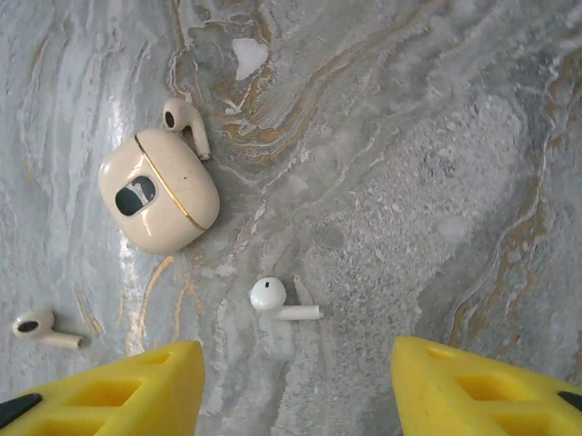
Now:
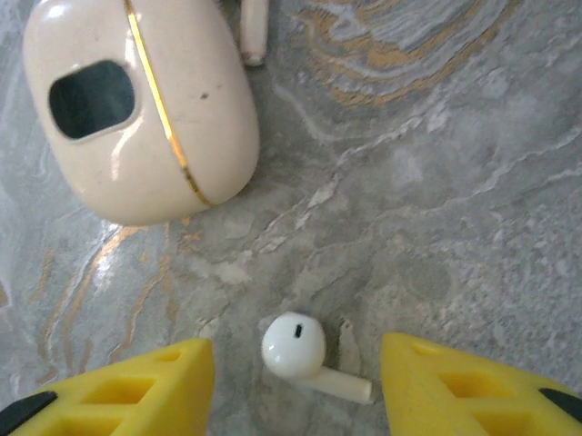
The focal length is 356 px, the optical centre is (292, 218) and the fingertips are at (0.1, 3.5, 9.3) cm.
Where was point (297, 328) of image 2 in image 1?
[266, 284]
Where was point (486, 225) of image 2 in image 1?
[348, 199]
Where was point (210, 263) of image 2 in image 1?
[212, 268]
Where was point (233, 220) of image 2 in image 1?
[217, 240]
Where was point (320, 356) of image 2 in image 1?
[284, 295]
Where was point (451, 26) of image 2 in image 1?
[295, 112]
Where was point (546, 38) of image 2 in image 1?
[340, 104]
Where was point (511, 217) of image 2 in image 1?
[359, 190]
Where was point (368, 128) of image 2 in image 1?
[272, 171]
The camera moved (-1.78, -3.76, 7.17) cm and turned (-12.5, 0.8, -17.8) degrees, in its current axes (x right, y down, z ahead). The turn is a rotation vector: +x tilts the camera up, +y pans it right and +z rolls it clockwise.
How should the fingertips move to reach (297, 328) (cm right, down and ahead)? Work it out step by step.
Match in image 1: (266, 284)
Lens distortion: small
Without the rotation = (266, 284) rotated by (12.5, -0.8, 17.8) degrees = (255, 195)
Disparity in y = 195 - 328 = -133 px
Pixels from centre = 195 - 218 = -23 px
Depth = (focal length * move down - pixels from centre * move ahead) / disparity = (356 * (-3.76) - (-23) * 7.17) / (-133) = (-1338.56 - (-164.91)) / (-133) = -1173.65 / (-133) = 8.8 cm
Right of the camera = (x - centre x) * depth / focal length = (297 - 292) * 8.8 / 356 = 0.1 cm
Down from the camera = (y - centre y) * depth / focal length = (328 - 218) * 8.8 / 356 = 2.7 cm
From the fingertips = (right, down, depth) - fingertips = (0.1, 2.7, 8.8) - (0.1, 3.5, 9.3) = (0.0, -0.8, -0.5) cm
Would the fingertips close on that exact spot? yes
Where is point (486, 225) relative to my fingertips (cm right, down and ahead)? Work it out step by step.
Match in image 1: (348, 199)
Lens distortion: small
Without the rotation = (348, 199) rotated by (12.5, -0.8, 17.8) degrees = (360, 138)
Disparity in x = 360 - 486 = -126 px
Pixels from centre = 360 - 292 = 68 px
Depth = (focal length * move right - pixels from centre * move ahead) / disparity = (356 * (-1.78) - 68 * 7.17) / (-126) = (-633.68 - 487.56) / (-126) = -1121.24 / (-126) = 8.9 cm
Right of the camera = (x - centre x) * depth / focal length = (486 - 292) * 8.9 / 356 = 4.9 cm
Down from the camera = (y - centre y) * depth / focal length = (225 - 218) * 8.9 / 356 = 0.2 cm
From the fingertips = (right, down, depth) - fingertips = (4.9, 0.2, 8.9) - (0.1, 3.5, 9.3) = (4.8, -3.3, -0.4) cm
Would the fingertips close on that exact spot? no
